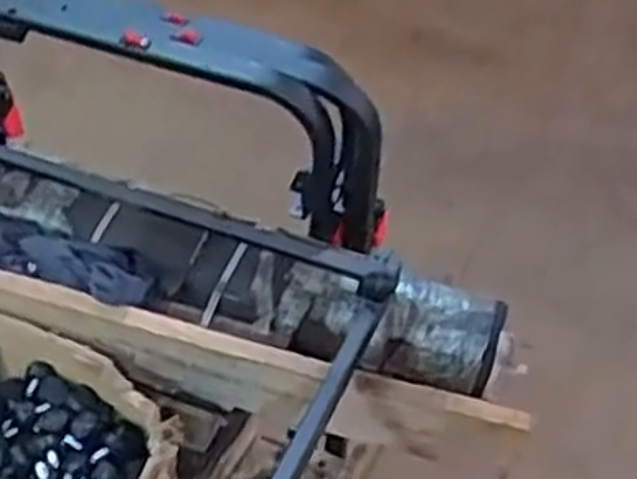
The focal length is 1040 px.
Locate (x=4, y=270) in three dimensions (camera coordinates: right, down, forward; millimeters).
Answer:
(-305, 30, 994)

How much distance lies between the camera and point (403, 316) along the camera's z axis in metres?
1.011

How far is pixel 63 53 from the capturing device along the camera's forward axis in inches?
41.66

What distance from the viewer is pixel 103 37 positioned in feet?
3.353

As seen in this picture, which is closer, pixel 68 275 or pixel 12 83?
pixel 68 275

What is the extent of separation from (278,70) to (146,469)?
0.384 metres

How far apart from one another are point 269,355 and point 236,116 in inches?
9.91

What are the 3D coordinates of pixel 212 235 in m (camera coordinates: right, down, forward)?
(-0.104, -0.004, 1.005)

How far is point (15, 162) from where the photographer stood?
3.542 feet

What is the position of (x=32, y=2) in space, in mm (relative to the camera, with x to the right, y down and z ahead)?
(-292, -241, 1054)

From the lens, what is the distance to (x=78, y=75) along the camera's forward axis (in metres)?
1.110

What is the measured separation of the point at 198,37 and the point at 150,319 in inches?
11.02

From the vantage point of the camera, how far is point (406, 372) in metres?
0.986

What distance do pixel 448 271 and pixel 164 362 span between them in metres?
1.729

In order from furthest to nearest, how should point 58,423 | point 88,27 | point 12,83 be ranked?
point 12,83
point 88,27
point 58,423

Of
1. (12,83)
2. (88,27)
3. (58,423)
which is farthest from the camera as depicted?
(12,83)

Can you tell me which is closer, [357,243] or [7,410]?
[7,410]

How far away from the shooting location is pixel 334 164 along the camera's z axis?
1047mm

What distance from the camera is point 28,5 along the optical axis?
1048mm

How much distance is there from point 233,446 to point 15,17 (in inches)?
19.98

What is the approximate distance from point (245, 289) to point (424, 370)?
191mm

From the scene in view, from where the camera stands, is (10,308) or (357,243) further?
(357,243)

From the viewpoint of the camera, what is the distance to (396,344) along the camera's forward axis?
1.009 metres
